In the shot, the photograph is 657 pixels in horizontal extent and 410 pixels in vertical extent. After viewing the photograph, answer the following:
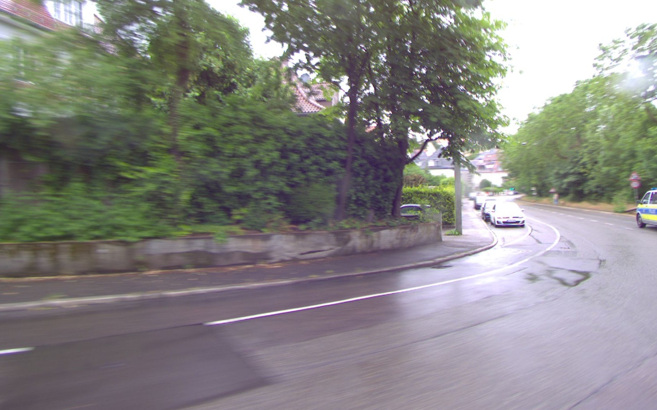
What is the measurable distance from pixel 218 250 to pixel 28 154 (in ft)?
13.2

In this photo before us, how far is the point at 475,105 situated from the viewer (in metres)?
10.8

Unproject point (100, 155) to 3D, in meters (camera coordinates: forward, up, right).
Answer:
(8.73, 1.00, -4.77)

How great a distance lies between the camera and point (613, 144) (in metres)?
38.2

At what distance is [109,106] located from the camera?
887 centimetres

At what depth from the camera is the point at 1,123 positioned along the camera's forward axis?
7250mm

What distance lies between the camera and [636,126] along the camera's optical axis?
109 ft

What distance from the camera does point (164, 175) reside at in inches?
337

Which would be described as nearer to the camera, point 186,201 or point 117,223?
point 117,223

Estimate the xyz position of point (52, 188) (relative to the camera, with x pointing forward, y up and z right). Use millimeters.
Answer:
(8575, 334, -5631)

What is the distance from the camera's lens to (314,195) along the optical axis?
415 inches

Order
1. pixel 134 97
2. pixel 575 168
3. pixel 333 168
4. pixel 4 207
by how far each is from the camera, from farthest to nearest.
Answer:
pixel 575 168 → pixel 333 168 → pixel 134 97 → pixel 4 207

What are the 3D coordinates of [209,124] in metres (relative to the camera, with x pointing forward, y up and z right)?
(9.54, 1.80, -2.76)

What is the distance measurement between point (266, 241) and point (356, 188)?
3.75 meters

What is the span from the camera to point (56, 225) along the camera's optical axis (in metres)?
7.77

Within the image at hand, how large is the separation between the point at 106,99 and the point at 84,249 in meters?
3.16

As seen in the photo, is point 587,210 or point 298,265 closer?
point 298,265

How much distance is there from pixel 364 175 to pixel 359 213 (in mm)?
1162

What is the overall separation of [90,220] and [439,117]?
882cm

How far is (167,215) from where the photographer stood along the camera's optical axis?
8732 mm

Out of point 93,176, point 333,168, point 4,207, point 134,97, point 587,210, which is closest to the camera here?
point 4,207

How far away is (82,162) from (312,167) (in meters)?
5.23

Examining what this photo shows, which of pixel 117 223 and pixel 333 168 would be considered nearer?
pixel 117 223
